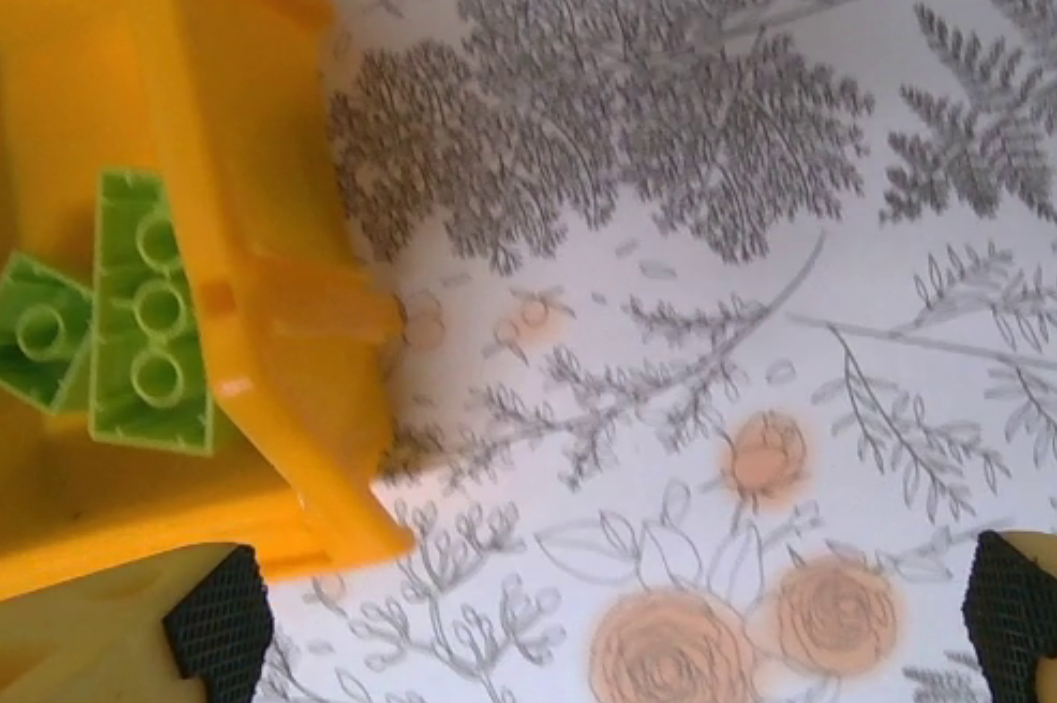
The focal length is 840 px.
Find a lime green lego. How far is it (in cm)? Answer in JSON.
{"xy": [31, 335], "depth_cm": 21.3}
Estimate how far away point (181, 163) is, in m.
0.15
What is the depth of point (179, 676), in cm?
7.6
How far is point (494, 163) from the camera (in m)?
0.22
